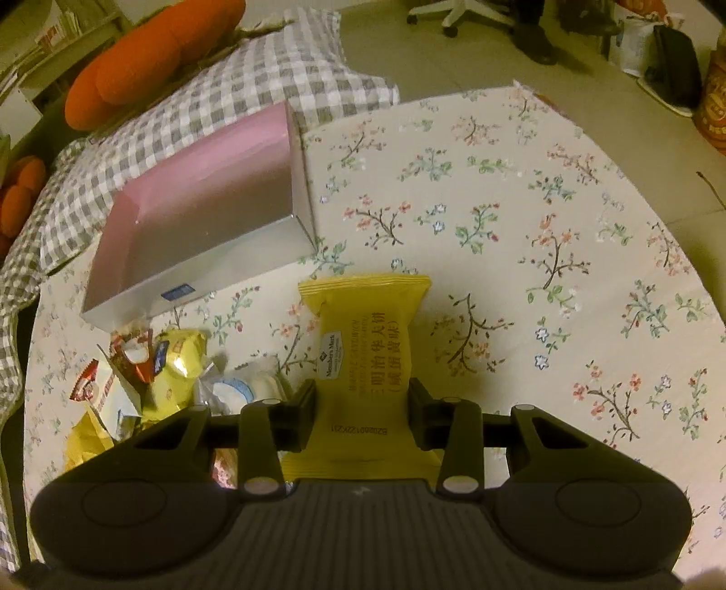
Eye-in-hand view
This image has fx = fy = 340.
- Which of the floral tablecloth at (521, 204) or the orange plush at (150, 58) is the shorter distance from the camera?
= floral tablecloth
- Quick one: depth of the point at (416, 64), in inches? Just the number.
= 39.7
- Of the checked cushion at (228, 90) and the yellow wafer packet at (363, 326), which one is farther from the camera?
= checked cushion
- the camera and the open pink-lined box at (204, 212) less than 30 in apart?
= yes
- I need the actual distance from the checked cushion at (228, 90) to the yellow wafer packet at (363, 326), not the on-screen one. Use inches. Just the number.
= 14.5
